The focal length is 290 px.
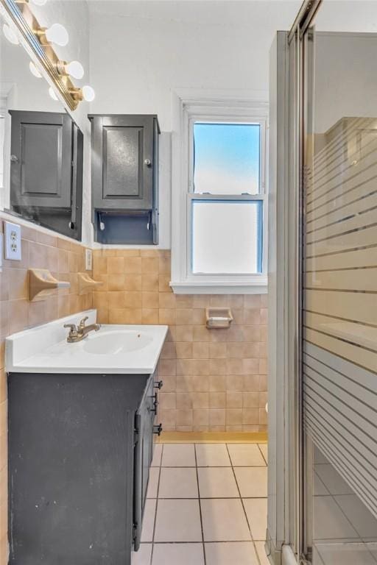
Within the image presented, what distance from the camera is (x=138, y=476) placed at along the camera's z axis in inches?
42.2

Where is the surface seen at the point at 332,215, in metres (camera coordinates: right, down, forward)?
(0.44, -0.21, 0.88)

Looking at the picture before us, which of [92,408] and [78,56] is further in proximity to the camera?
[78,56]

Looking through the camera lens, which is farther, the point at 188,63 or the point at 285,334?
the point at 188,63

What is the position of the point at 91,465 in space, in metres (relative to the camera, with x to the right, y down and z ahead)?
(-0.35, 0.66, 1.04)

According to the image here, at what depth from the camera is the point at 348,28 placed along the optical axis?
2.86 ft

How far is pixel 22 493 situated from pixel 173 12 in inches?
107

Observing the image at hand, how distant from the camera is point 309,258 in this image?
102 centimetres

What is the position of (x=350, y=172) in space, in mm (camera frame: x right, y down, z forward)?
(451, -307, 801)

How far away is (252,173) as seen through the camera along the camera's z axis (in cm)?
209

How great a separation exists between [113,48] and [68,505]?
8.37 ft

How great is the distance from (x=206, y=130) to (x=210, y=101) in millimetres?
176

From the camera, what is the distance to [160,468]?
171 centimetres

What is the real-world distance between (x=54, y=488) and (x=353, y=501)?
3.29 ft

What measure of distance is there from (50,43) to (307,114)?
1.20 meters

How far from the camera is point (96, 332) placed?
5.67 feet

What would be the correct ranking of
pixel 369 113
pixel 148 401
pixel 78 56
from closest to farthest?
pixel 369 113 < pixel 148 401 < pixel 78 56

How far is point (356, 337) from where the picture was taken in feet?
2.54

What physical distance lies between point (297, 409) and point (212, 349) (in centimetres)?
98

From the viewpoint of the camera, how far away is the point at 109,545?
1.04 meters

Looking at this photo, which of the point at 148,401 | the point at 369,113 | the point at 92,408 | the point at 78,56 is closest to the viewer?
the point at 369,113

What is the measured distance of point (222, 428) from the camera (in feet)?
6.60

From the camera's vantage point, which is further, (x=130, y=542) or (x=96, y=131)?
(x=96, y=131)
